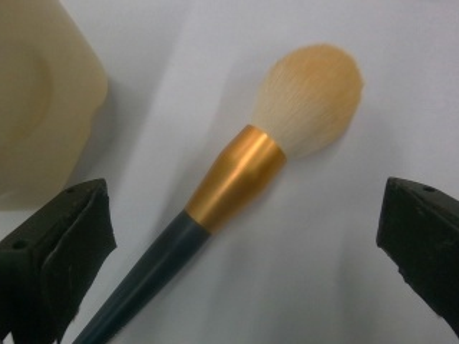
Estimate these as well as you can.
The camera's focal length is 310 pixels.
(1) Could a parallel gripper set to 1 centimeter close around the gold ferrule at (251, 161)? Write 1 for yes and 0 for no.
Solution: 0
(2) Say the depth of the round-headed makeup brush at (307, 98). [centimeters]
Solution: Its depth is about 12.0 centimeters.
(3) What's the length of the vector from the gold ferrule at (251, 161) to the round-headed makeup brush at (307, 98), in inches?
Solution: Straight line: 1.3 inches.
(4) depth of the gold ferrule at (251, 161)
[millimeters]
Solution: Its depth is about 127 millimeters.
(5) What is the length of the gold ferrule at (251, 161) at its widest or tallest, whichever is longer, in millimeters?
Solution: I'd put the gold ferrule at (251, 161) at 45 millimeters.
